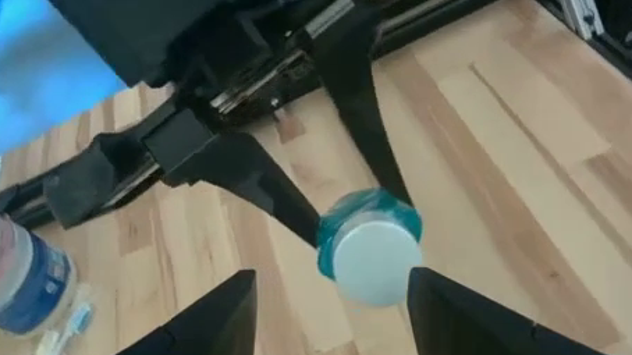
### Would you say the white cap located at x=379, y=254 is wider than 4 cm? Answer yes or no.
no

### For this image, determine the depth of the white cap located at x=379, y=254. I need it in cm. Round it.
about 11 cm

